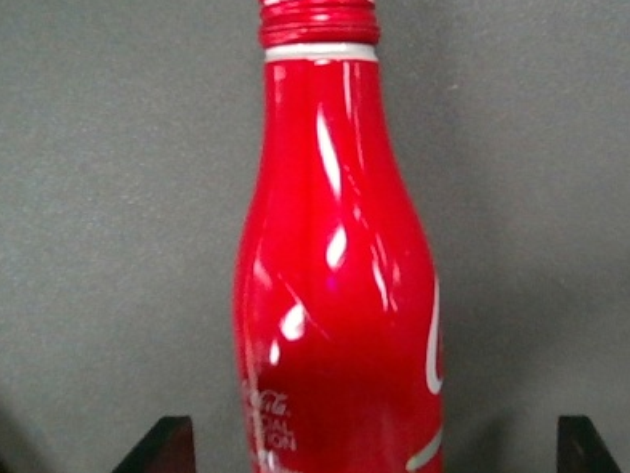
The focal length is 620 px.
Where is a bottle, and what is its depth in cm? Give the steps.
Pixel: (334, 282)
Edges: (235, 286), (435, 279)
Apparent span = √((435 − 235)² + (286 − 279)²) = 200 px
Physical span ≈ 4.7 cm
Distance from the camera = focal length × physical span / apparent span = 620 × 4.7 / 200 = 14.6 cm
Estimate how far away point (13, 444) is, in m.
0.20
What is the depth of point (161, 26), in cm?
17.5
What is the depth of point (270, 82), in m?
0.14
